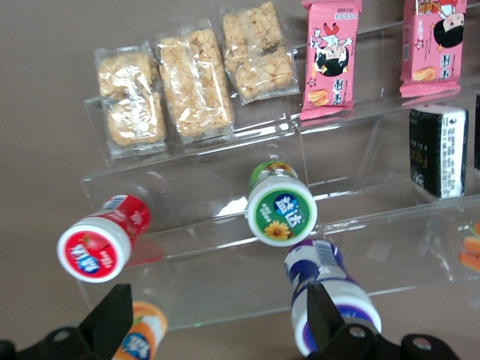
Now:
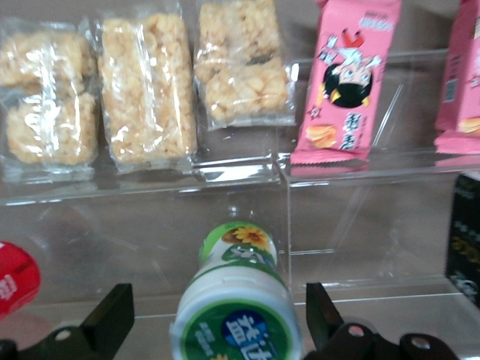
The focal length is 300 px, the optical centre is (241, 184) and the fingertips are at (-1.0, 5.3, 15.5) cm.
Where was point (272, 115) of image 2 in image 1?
[283, 88]
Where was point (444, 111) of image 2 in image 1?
[404, 67]
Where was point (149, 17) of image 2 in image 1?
[192, 33]
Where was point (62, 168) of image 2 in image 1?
[146, 145]
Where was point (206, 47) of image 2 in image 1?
[231, 48]
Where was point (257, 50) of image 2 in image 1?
[267, 44]
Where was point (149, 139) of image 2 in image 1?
[203, 117]
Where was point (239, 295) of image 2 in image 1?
[280, 186]
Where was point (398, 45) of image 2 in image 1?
[369, 21]
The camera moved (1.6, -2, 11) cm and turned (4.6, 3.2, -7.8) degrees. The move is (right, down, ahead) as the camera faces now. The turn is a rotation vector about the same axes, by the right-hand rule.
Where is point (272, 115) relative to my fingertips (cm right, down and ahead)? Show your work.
In image 1: (283, 88)
Lens distortion: small
With the camera's turn undone = (283, 88) rotated by (-4.6, -3.2, 7.8) degrees = (276, 120)
Disparity in y = 120 − 115 = 5 px, too small to triangulate
Depth by eye ≈ 21.4 cm
Right of the camera = (x − centre x) × depth ÷ focal length = (272 − 241) × 21.4 ÷ 300 = 2.2 cm
Down from the camera = (y − centre y) × depth ÷ focal length = (115 − 184) × 21.4 ÷ 300 = -4.9 cm
Offset = (right, down, depth) − fingertips = (2.2, -4.9, 21.4) − (-1.0, 5.3, 15.5) = (3.2, -10.2, 5.9) cm
Would the fingertips close on that exact spot? no
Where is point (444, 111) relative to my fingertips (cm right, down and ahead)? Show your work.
In image 1: (404, 67)
Lens distortion: small
With the camera's turn undone = (404, 67) rotated by (-4.6, -3.2, 7.8) degrees = (391, 117)
Disparity in x = 391 − 444 = -53 px
Pixels from centre = 391 − 241 = 150 px
Depth = (focal length × move right − pixels from centre × move ahead) ÷ disparity = (300 × 1.6 − 150 × 11) ÷ (-53) = (480 − 1650) ÷ (-53) = -1170 ÷ (-53) = 22.1 cm
Right of the camera ≈ 15.2 cm
Down from the camera ≈ -5.5 cm
Offset = (right, down, depth) − fingertips = (15.2, -5.5, 22.1) − (-1.0, 5.3, 15.5) = (16.2, -10.8, 6.6) cm
Would the fingertips close on that exact spot? no
